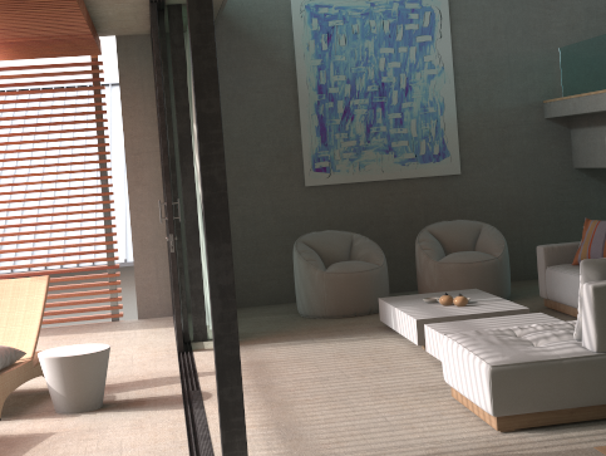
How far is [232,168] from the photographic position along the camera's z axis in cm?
1177

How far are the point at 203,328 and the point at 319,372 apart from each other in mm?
2072

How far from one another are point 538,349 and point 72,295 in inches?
265

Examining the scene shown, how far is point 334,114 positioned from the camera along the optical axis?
11.9 meters

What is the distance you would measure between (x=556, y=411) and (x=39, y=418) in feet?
11.0

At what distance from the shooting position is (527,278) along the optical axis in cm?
1226

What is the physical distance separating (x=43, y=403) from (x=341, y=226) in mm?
4895

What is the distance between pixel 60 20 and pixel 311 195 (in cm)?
391

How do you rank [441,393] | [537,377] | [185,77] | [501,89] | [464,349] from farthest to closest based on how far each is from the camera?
[501,89] > [185,77] > [441,393] > [464,349] > [537,377]

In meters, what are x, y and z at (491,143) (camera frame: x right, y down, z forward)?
(2.07, -0.93, 12.13)

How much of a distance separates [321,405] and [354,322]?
10.9 ft

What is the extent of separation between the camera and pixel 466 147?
39.7 ft

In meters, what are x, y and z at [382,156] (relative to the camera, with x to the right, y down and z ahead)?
(0.86, -0.77, 11.94)

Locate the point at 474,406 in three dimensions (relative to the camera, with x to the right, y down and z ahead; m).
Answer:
(0.97, 1.01, 6.28)

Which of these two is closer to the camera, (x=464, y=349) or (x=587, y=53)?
(x=464, y=349)

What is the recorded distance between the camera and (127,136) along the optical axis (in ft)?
38.1

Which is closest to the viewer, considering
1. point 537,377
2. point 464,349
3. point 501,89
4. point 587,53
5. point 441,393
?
point 537,377

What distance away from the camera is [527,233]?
40.1 feet

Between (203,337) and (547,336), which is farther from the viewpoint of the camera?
(203,337)

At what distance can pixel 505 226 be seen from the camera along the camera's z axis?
1220 centimetres

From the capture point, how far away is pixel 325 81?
11823 millimetres

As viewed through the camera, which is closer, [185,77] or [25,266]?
[185,77]

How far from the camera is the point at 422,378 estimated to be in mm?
7456
